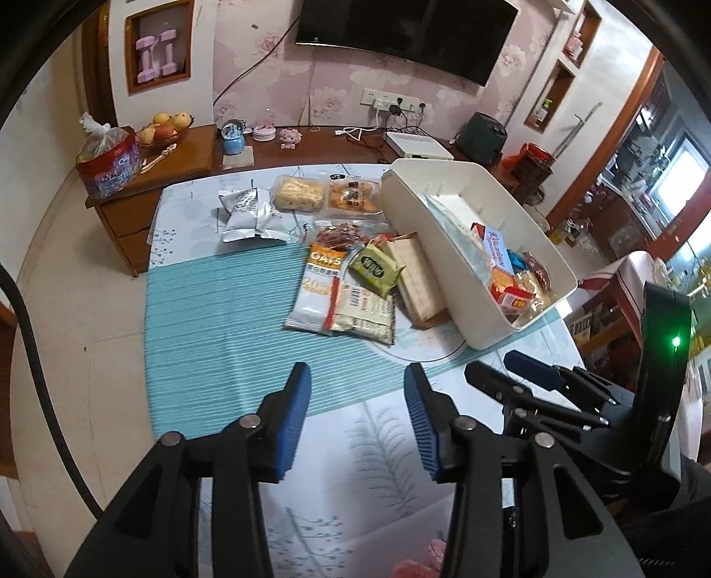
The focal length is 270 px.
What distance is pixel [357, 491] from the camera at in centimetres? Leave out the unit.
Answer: 22.8
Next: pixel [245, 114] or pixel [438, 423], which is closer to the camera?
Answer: pixel [438, 423]
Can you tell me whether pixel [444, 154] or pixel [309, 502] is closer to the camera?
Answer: pixel [309, 502]
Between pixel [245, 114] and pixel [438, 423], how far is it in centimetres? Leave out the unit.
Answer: 139.6
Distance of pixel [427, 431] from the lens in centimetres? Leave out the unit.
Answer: 8.0
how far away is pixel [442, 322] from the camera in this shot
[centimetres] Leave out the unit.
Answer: 35.0
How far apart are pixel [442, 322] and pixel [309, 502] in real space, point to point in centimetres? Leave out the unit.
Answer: 27.1
